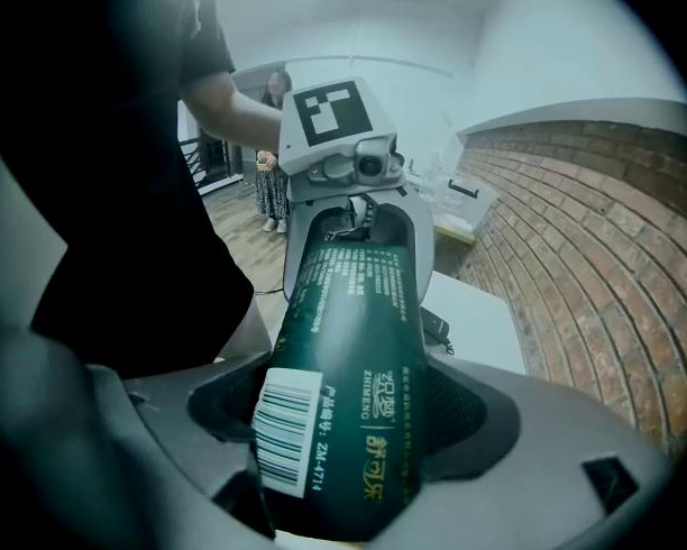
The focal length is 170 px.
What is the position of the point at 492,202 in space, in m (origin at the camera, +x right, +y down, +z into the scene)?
(0.803, -0.393, 0.700)

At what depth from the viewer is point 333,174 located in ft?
0.41

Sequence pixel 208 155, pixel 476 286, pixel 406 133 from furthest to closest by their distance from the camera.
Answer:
pixel 208 155 > pixel 406 133 > pixel 476 286

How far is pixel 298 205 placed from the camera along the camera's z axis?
5.51 inches

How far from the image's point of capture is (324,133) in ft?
0.35

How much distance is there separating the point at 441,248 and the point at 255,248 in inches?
70.70

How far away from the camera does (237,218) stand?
6.938 feet

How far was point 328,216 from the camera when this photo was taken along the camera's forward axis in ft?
0.47

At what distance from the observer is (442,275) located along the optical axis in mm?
523

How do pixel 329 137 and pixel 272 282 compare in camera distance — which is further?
pixel 272 282

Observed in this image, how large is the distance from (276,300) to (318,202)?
1355mm

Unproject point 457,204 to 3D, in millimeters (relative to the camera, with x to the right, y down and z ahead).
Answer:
(639, -395, 809)

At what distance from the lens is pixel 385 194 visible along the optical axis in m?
0.14

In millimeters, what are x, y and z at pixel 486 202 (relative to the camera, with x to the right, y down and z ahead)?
(771, -392, 712)

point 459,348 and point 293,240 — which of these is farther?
point 459,348

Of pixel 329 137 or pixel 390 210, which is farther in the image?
pixel 390 210

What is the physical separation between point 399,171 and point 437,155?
2.34m

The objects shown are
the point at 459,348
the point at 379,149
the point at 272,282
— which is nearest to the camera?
the point at 379,149

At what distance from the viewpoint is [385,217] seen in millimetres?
147

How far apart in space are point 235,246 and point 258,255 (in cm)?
35.3

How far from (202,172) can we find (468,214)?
4.61m

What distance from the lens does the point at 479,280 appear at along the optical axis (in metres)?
0.72

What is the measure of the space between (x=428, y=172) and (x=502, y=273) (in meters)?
0.71
